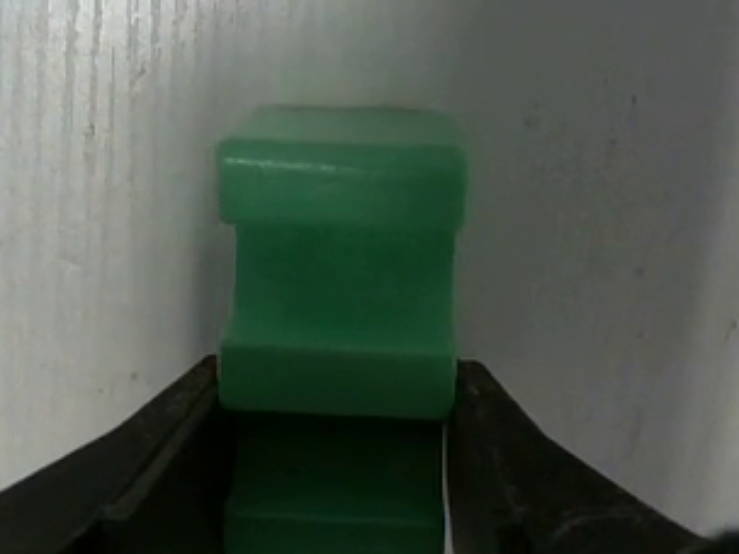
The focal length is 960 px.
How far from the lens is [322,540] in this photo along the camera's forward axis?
125mm

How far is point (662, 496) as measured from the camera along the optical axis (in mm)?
165

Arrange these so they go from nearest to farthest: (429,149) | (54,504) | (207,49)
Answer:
(54,504) → (429,149) → (207,49)

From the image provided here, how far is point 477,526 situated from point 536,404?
6.1 cm

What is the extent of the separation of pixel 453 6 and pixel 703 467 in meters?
0.089

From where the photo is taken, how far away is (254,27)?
135mm

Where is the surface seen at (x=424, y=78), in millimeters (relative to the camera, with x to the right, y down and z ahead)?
(8, -29, 138)

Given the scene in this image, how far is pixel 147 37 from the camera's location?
135 mm

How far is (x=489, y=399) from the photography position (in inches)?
4.81

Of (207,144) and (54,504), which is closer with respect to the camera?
(54,504)

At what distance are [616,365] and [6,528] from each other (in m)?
0.103

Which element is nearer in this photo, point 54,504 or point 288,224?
point 54,504

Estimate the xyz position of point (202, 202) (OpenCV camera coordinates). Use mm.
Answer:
(-25, -11, 144)

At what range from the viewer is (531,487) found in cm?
9.2

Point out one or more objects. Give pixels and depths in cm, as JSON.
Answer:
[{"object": "green block", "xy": [339, 302], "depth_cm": 11.9}]

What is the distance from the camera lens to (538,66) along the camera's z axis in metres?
0.137

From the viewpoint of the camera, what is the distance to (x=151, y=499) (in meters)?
0.093
